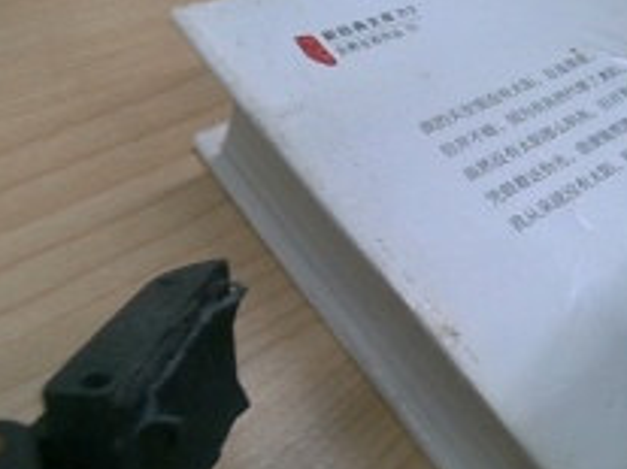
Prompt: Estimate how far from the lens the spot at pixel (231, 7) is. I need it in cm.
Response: I'd estimate 13.8cm.

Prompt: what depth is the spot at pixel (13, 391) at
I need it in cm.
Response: 13.2cm from the camera.

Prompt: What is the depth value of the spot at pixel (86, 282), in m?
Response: Depth: 0.146m.

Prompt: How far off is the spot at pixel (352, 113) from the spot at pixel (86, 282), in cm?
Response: It's about 6.8cm.

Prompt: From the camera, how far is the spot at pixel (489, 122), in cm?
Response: The spot at pixel (489, 122) sits about 11.6cm away.

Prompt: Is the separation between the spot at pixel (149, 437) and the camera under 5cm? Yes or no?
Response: no

